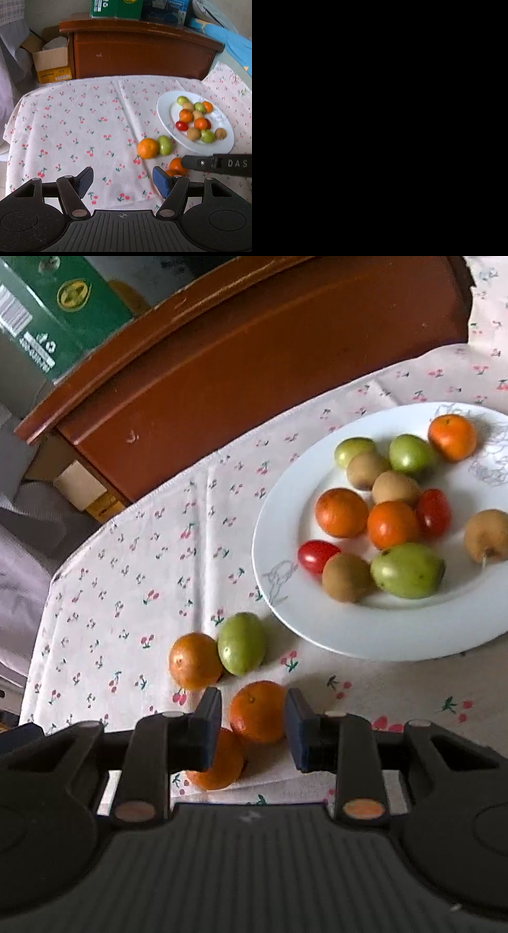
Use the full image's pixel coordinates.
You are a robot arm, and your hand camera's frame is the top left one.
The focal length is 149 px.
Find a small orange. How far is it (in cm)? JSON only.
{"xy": [176, 165], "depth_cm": 21.5}
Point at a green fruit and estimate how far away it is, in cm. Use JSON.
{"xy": [165, 145], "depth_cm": 24.1}
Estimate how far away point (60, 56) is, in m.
0.415
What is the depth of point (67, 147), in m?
0.241
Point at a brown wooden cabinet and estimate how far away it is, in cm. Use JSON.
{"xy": [139, 53], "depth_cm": 35.7}
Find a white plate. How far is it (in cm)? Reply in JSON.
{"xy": [221, 144], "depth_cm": 27.1}
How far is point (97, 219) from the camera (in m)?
0.055
